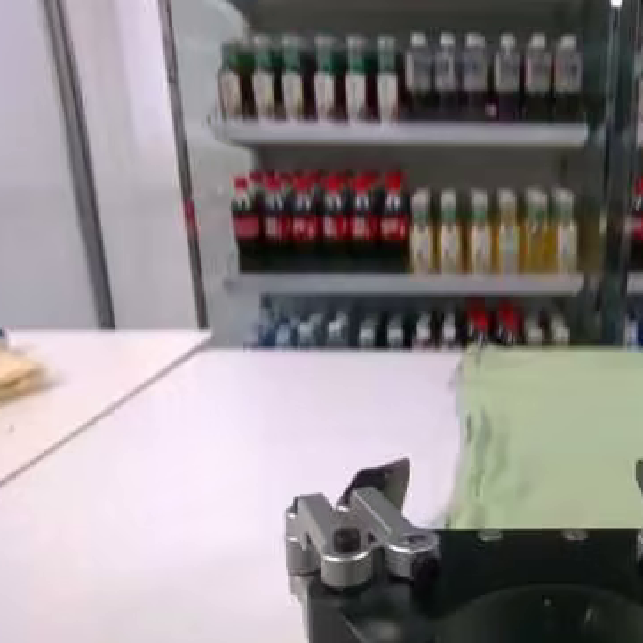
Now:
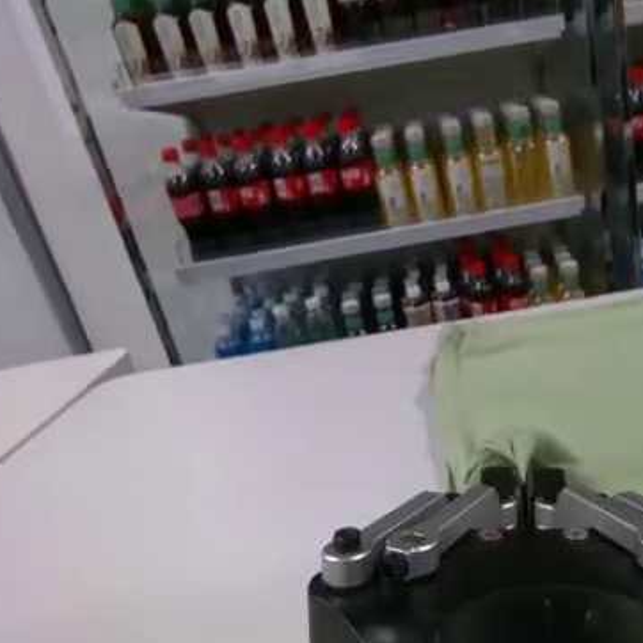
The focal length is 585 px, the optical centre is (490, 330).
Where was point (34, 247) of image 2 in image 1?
[88, 237]
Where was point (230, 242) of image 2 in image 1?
[274, 263]
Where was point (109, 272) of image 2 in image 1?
[147, 270]
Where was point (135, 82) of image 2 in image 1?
[226, 119]
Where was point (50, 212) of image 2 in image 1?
[109, 208]
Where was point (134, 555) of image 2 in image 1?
[250, 449]
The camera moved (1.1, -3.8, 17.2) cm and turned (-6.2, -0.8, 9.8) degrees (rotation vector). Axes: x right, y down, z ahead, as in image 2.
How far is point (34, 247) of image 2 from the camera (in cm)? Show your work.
In image 1: (88, 237)
Lens distortion: too large to triangulate
Depth ≈ 174.7 cm
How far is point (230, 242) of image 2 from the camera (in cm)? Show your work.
In image 1: (274, 263)
Lens distortion: small
Without the rotation = (274, 263) rotated by (6.2, 0.8, -9.8) degrees = (266, 236)
Parallax in x = 266 − 230 = 36 px
Pixels from centre = 266 − 490 = -224 px
Depth = (focal length × move right − pixels from centre × move ahead) / parallax = (585 × 1.1 − (-224) × 17.2) / 36 = (643.5 − (-3852.8)) / 36 = 4496.3 / 36 = 124.9 cm
